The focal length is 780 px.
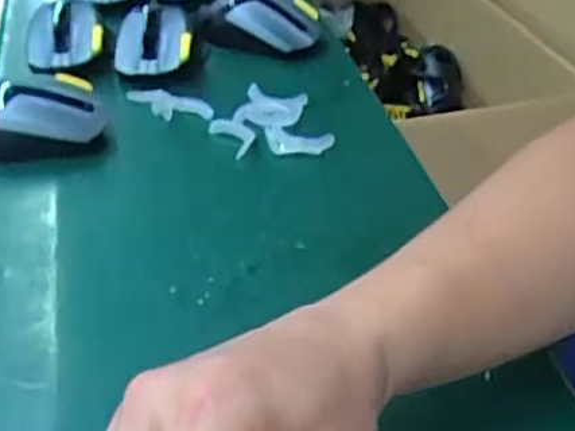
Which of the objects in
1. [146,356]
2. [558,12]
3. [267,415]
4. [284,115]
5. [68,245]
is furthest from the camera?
[558,12]

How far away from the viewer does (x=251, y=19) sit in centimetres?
67.8

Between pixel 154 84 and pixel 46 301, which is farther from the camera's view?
pixel 154 84

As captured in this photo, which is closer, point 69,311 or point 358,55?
point 69,311

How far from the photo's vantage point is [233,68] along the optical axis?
2.168ft

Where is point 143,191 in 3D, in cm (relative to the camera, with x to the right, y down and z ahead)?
(-9.3, -1.5, 50.2)

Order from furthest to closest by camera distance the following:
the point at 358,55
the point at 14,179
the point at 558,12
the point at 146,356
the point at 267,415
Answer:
the point at 558,12
the point at 358,55
the point at 14,179
the point at 146,356
the point at 267,415

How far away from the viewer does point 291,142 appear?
1.787 ft

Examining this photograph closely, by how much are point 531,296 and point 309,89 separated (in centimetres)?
33.5

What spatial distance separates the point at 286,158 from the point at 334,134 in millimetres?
41

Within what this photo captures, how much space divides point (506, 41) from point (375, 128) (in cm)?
96.4

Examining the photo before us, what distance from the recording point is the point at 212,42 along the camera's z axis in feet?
2.301

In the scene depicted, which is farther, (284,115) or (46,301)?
(284,115)

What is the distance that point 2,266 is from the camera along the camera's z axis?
0.444 meters

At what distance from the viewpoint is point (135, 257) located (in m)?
0.444

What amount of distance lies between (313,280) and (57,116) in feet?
0.718

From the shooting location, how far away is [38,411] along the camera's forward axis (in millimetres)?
360

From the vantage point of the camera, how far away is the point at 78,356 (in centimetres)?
38.8

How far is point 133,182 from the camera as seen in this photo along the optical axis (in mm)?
511

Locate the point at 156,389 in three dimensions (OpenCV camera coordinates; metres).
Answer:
(-0.040, 0.054, 0.237)

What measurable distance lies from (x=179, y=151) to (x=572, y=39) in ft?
3.670

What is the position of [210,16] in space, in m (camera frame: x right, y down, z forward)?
(-0.070, -0.180, 0.707)

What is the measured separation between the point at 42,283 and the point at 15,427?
9.8cm
